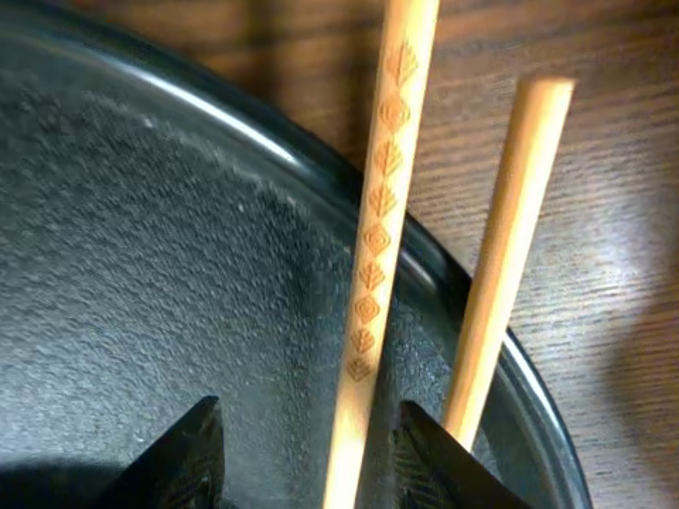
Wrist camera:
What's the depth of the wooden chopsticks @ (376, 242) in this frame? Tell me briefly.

Estimated at 3.2 inches.

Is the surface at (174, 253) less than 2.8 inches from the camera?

No

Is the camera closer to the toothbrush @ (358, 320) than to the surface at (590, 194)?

I don't see any toothbrush in this image.

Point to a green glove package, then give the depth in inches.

No green glove package in view, so I can't say.

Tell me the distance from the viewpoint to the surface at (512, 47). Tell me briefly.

Around 4.1 inches.

